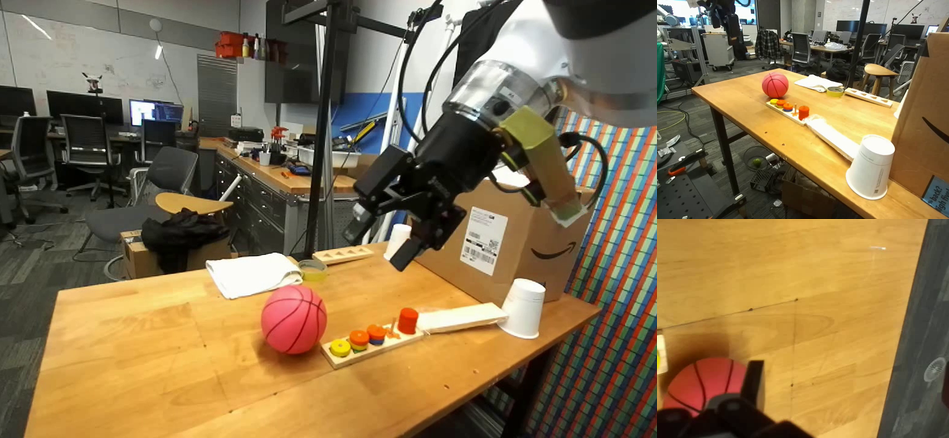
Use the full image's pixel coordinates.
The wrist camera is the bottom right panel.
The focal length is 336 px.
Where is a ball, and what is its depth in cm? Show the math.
Position in the image: (705, 383)
Edges: (663, 404), (742, 364)
Apparent span = √((742 − 663)² + (404 − 364)²) = 89 px
Actual span ≈ 9.8 cm
Depth = focal length × actual span ÷ apparent span = 336 × 9.8 ÷ 89 = 37.0 cm
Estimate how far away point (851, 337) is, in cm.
55.5
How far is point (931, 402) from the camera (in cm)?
273.5
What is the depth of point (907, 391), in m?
2.466
